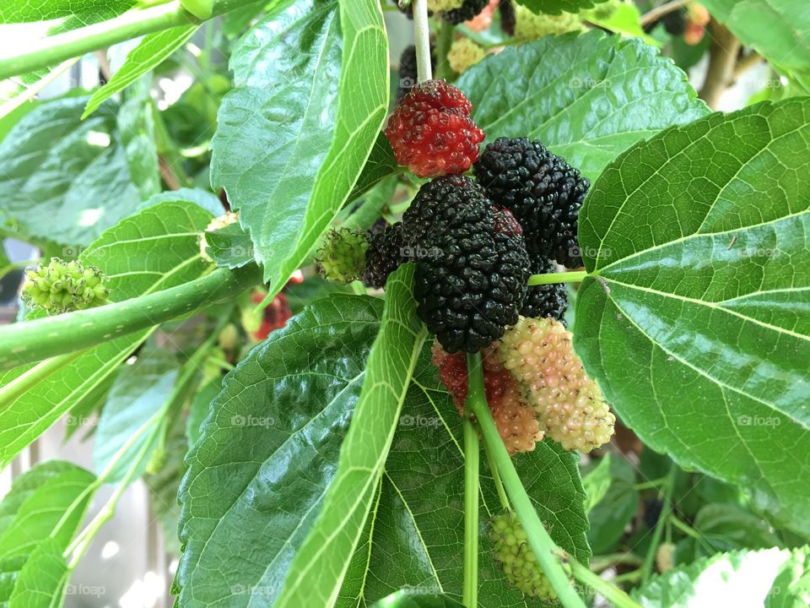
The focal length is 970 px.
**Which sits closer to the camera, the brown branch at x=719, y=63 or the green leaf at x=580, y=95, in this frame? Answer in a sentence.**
In this photo, of the brown branch at x=719, y=63 and the green leaf at x=580, y=95, the one closer to the camera is the green leaf.

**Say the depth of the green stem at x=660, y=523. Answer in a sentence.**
Relative to the camera, the green stem at x=660, y=523 sits at a depth of 0.275 metres.

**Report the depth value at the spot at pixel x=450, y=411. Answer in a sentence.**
The spot at pixel x=450, y=411 has a depth from the camera of 0.155 metres.

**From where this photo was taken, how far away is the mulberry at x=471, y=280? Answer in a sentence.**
Along the camera's viewing axis, the mulberry at x=471, y=280 is 0.141 metres out.

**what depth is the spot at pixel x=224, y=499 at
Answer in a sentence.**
From the viewpoint of this photo, the spot at pixel x=224, y=499 is 0.144 metres away.

